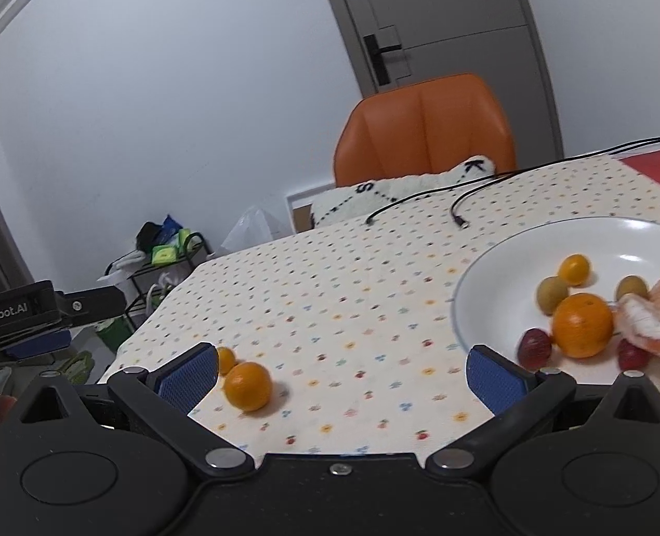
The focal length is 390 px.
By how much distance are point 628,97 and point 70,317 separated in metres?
1.412

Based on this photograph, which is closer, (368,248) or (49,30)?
(368,248)

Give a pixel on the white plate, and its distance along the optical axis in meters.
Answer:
(595, 243), 0.268 meters

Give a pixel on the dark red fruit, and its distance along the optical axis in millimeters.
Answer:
(533, 346), 204 millimeters

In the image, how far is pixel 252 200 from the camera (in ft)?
6.162

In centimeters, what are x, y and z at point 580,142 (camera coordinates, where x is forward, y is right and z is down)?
(134.2, 106.2, -52.9)

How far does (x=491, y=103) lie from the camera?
0.758 m

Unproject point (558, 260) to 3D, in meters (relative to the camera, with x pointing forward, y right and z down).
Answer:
(0.281, 0.188, -0.004)

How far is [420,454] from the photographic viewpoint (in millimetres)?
200

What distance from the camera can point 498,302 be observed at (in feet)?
0.885

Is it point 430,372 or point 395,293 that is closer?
point 430,372

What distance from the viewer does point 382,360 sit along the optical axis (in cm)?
28.8

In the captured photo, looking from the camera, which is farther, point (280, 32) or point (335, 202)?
point (280, 32)

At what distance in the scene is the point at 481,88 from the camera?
78.1 cm

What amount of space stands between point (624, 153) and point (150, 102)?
1958mm

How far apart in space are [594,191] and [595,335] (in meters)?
0.307

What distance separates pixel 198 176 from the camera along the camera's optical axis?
6.076ft

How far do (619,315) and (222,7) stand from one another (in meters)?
1.897

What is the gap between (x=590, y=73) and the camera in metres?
1.049
